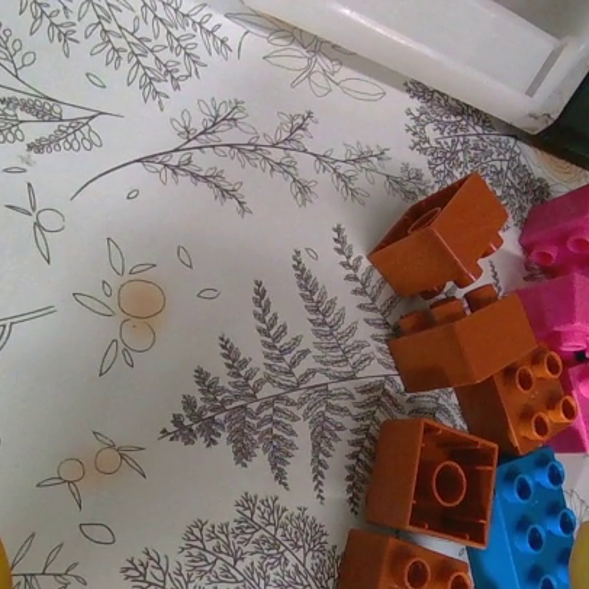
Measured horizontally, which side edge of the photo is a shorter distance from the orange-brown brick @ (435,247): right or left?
Right.
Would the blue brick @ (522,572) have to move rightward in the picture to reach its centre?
No.
